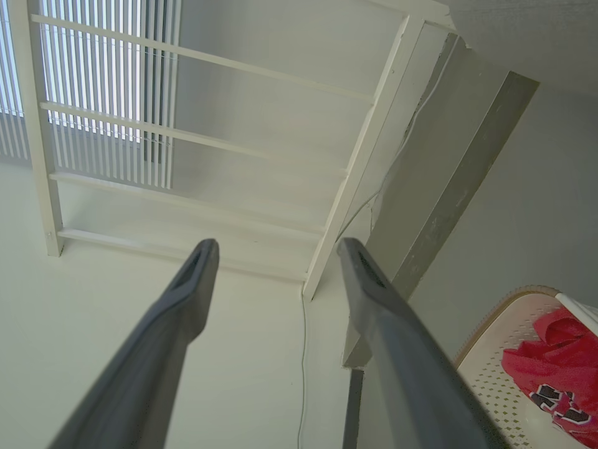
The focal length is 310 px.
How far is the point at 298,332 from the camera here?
102.9 cm

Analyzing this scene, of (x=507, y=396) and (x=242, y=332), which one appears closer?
(x=507, y=396)

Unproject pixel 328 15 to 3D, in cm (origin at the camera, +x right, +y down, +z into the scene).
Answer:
(8.2, -57.7, 84.1)

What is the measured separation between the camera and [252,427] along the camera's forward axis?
93.2 centimetres

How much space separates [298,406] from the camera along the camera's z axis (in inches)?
38.63

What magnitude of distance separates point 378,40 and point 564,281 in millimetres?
744

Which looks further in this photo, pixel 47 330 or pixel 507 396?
pixel 47 330

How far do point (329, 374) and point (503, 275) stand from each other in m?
0.65

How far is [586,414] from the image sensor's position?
0.36 metres

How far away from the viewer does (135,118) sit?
811mm

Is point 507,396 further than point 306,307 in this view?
No

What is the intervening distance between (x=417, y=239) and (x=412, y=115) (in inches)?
15.52

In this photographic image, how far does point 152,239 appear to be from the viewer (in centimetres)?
97.2

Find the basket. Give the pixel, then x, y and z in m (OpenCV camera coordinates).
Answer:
(519, 293), at (0.289, 0.091, 0.424)

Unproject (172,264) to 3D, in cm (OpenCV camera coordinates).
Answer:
(-41.5, 13.4, 97.4)

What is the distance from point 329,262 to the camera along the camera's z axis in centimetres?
110.8

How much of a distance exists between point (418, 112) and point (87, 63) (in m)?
0.90

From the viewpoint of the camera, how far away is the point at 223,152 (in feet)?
3.34
